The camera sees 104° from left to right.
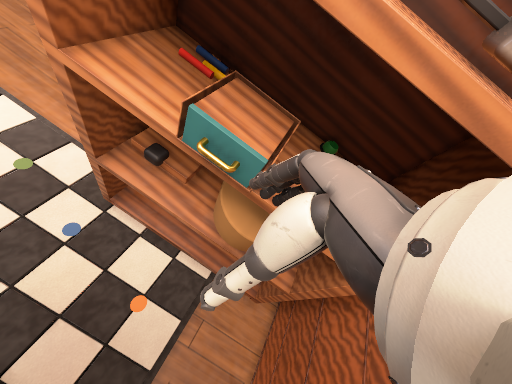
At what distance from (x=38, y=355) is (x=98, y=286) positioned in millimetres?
264

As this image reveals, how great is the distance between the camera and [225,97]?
0.462 m

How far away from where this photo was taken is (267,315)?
119.5cm

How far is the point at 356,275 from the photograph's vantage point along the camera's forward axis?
5.7cm

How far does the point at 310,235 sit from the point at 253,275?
0.036 metres

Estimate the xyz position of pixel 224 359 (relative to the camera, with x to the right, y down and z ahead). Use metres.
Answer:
(-0.159, 0.846, 1.008)

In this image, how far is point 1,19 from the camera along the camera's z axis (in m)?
1.383

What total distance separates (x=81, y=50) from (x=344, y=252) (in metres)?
0.714

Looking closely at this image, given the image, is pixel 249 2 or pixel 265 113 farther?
pixel 249 2

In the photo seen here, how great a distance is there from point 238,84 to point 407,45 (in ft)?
1.241

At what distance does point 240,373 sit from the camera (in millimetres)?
1009

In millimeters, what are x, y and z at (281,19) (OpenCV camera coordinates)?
(73, -492, 569)

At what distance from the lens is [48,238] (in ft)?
3.026

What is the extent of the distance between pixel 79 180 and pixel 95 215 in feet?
0.783

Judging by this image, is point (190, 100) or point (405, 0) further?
point (405, 0)

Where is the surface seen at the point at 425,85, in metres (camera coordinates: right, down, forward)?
(0.197, -0.124, 0.232)

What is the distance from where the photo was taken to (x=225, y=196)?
2.383ft

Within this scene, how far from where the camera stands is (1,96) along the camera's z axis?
1.123m

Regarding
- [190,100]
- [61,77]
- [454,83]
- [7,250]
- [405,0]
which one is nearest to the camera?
[454,83]

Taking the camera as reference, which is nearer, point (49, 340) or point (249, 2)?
point (249, 2)

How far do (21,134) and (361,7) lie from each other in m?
1.629

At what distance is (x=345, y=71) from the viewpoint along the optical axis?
58.6 centimetres

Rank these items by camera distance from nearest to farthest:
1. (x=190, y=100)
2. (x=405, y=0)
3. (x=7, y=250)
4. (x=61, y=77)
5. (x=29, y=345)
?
(x=190, y=100)
(x=405, y=0)
(x=61, y=77)
(x=29, y=345)
(x=7, y=250)
